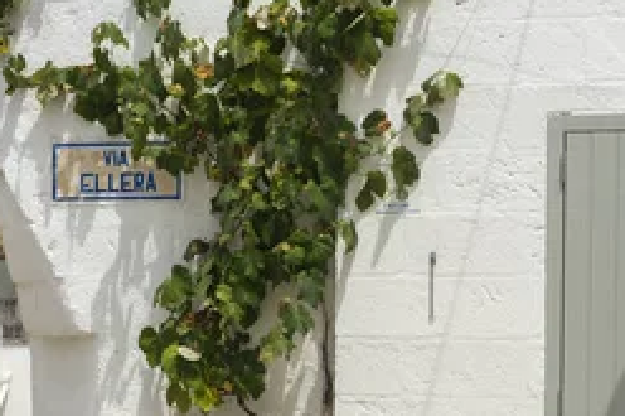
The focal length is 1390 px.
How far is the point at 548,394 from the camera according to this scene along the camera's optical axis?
4.70 meters

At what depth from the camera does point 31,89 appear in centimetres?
529

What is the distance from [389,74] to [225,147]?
2.10 ft

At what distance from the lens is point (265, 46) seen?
4.92 m

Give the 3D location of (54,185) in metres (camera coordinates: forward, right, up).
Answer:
(5.23, -0.97, 0.08)

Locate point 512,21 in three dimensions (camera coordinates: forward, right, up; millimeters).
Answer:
(4818, 690, 639)

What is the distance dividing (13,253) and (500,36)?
79.6 inches

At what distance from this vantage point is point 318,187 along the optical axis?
483cm

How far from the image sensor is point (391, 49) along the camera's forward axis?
4.93 meters

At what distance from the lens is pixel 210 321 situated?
4.89 metres

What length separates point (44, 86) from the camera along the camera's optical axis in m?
5.23

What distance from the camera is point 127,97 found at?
5082mm

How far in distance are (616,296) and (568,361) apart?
0.28m

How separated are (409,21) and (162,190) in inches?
42.8

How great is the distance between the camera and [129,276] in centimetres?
513

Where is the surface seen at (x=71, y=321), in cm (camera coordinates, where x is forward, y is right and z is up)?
(515, -89, -42)

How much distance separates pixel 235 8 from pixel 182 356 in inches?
49.9

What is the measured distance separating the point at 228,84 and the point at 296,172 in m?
0.42
